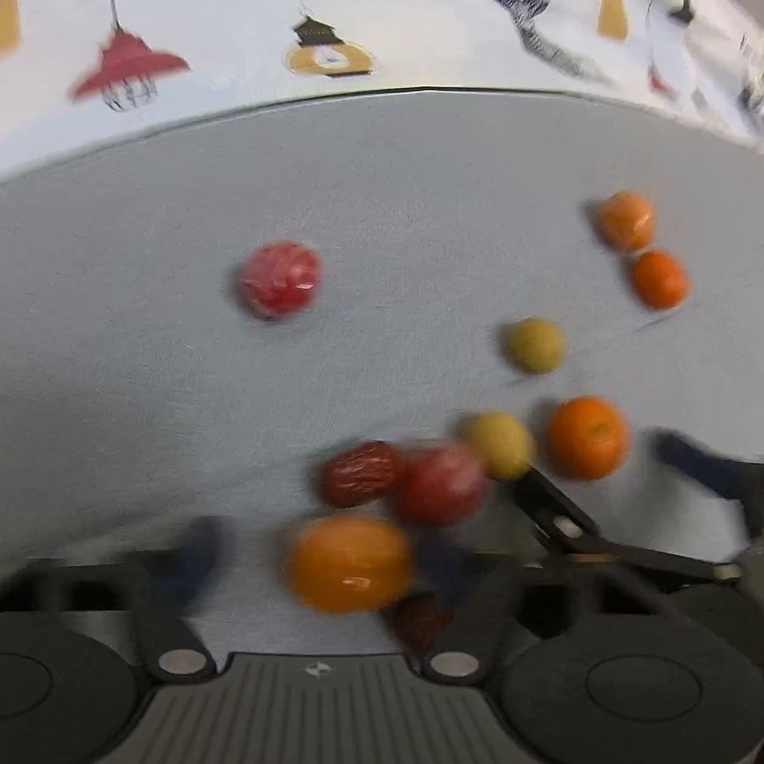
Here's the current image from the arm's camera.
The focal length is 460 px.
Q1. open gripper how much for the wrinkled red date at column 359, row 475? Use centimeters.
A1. 2.1 centimeters.

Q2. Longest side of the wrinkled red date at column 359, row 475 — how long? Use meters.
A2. 0.036 meters.

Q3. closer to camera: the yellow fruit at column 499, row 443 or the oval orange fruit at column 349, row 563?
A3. The oval orange fruit.

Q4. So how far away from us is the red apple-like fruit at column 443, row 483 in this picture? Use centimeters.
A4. 16.0 centimeters.

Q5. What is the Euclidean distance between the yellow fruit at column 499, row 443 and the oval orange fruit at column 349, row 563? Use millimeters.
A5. 78 millimeters.

